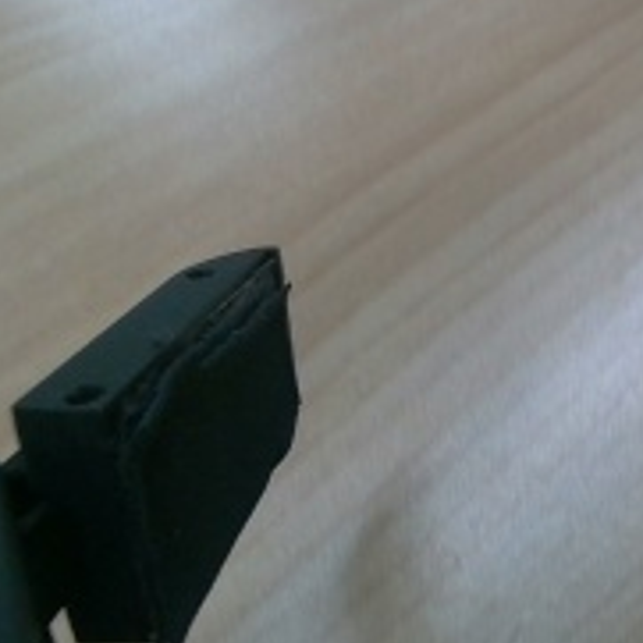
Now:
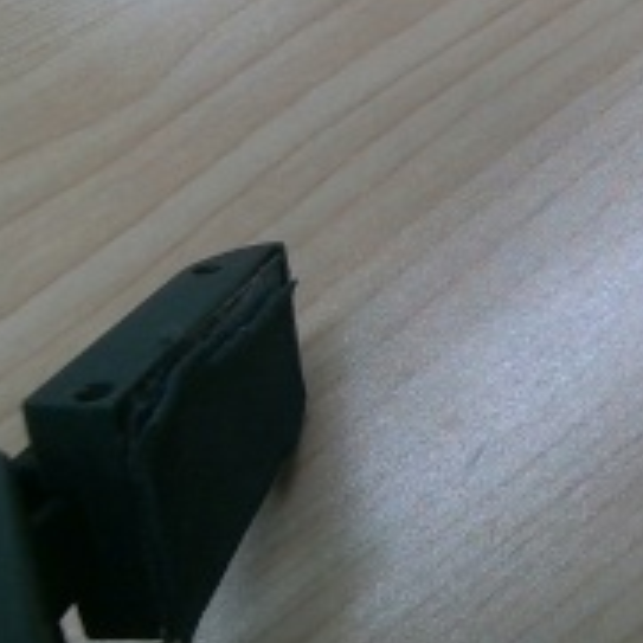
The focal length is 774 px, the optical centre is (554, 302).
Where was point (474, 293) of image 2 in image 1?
[507, 496]
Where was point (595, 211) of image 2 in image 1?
[607, 417]
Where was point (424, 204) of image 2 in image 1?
[462, 415]
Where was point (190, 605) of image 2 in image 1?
on the gripper
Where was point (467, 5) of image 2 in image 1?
[492, 229]
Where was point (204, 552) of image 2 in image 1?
on the gripper
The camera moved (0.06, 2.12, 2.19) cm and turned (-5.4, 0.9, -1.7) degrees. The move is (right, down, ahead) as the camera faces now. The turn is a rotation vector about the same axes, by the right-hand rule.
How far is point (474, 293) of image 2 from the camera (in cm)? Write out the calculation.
Match in image 1: (507, 496)
Lens distortion: small
Corrected for the turn = (507, 496) rotated by (5.4, -0.9, 1.7) degrees = (491, 419)
Shift in y = 419 − 293 = 126 px
Pixels from centre = 419 − 302 = 117 px
Depth = (focal length × move down − pixels from centre × move ahead) / shift = (774 × 2.12 − 117 × 2.19) / 126 = (1640.88 − 256.23) / 126 = 1384.65 / 126 = 11.0 cm
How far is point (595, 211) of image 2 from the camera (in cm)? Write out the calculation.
Match in image 1: (607, 417)
Lens distortion: small
Corrected for the turn = (607, 417) rotated by (5.4, -0.9, 1.7) degrees = (592, 345)
Shift in y = 345 − 211 = 134 px
Pixels from centre = 345 − 302 = 43 px
Depth = (focal length × move down − pixels from centre × move ahead) / shift = (774 × 2.12 − 43 × 2.19) / 134 = (1640.88 − 94.17) / 134 = 1546.71 / 134 = 11.5 cm
